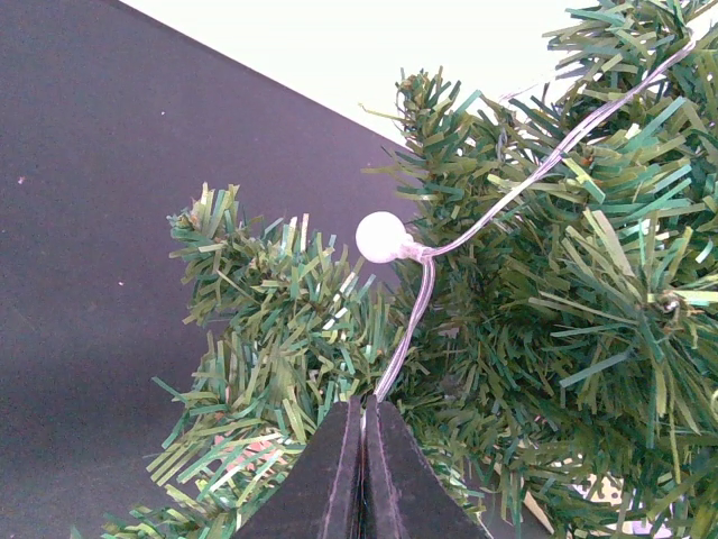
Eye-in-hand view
The distance from the camera to point x=245, y=80 is 45.2 centimeters.
In this image, the depth of point x=268, y=451 is roughly 13.3 centimeters.
The distance from the camera to point x=624, y=457 is 13.4 centimeters.
From the camera's viewpoint, the closer of point x=77, y=55 and point x=80, y=515 is point x=80, y=515.
